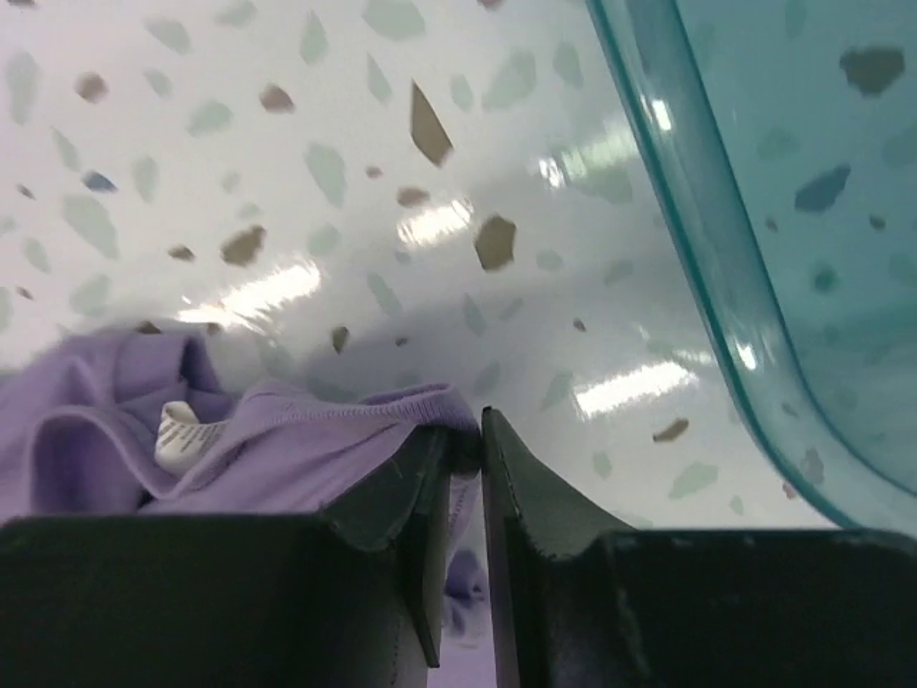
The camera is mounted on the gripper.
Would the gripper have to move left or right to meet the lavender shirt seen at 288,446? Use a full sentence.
To grasp the lavender shirt seen at 288,446, the jaws have to slide left.
